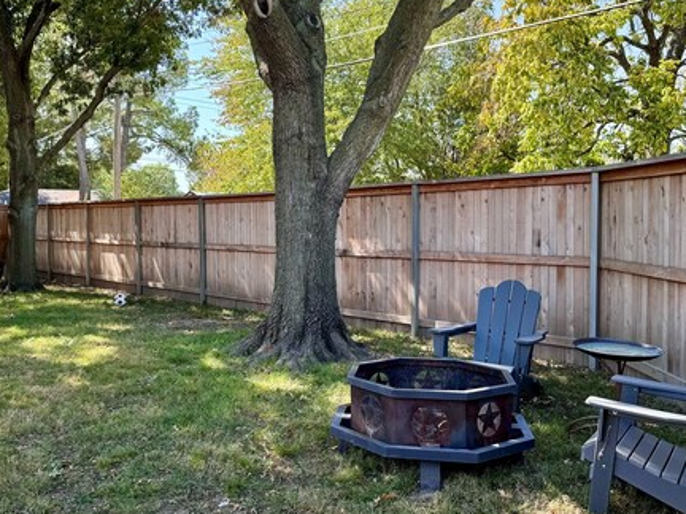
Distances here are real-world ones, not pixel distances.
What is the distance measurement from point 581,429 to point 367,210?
13.1 ft

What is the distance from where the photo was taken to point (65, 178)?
2943 cm

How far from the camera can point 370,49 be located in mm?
17753

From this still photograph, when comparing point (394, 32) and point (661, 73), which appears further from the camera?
point (661, 73)

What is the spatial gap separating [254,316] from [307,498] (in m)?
5.47

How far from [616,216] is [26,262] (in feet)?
31.6

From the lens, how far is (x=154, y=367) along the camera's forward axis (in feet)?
17.5

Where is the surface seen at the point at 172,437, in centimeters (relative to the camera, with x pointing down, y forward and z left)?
(104, 365, 98)

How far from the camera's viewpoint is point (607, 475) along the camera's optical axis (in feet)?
8.86

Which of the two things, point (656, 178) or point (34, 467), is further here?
point (656, 178)

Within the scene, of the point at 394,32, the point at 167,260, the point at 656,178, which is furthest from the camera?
the point at 167,260

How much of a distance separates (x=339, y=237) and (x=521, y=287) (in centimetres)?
334

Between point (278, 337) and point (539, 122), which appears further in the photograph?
point (539, 122)

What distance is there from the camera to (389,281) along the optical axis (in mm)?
7175

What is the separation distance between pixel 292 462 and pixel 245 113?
666 inches

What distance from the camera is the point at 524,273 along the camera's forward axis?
5950 millimetres

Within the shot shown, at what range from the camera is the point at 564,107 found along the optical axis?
506 inches

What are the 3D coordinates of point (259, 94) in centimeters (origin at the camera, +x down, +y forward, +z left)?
(-474, 1860, 244)

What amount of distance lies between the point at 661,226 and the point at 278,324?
3.03 m

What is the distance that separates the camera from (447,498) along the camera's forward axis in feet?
9.38

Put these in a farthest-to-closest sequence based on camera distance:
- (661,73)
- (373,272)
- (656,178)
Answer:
(661,73) → (373,272) → (656,178)

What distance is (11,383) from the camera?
4.84 metres

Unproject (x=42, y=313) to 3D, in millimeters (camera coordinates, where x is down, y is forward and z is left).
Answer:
(760, 8417, 4060)
